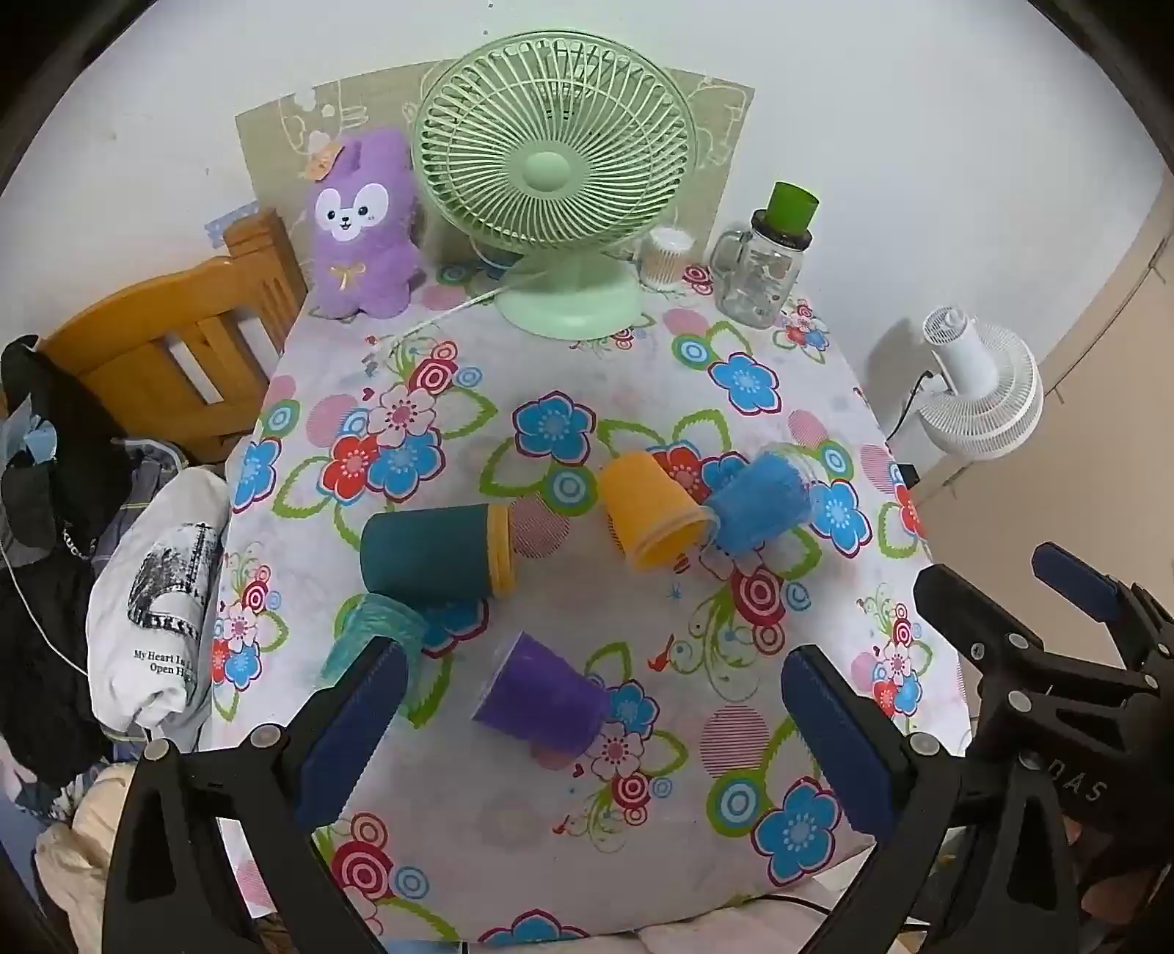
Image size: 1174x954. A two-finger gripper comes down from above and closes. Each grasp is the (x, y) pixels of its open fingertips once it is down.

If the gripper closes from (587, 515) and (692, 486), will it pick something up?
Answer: Yes

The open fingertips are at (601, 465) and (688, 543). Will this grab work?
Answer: No

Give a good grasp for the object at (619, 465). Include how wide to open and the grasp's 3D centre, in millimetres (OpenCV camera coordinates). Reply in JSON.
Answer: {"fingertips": [[594, 522], [692, 487]], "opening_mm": 85, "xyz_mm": [41, -5, 337]}

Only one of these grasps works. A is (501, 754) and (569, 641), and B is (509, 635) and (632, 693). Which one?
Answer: A

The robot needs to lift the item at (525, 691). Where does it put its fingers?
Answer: [[486, 670], [608, 738]]

